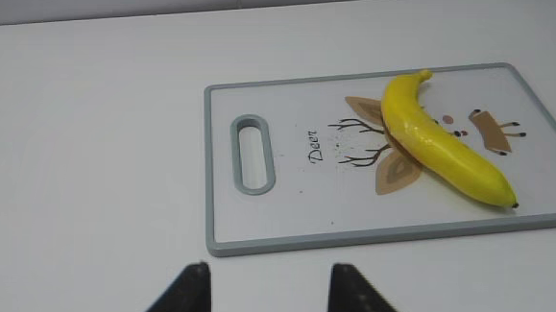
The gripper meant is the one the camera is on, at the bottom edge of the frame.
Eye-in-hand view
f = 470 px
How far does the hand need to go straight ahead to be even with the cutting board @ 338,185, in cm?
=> 31.6 centimetres more.
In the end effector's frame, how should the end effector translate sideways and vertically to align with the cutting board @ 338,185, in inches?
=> It's 2.7 inches right and 3.8 inches down.
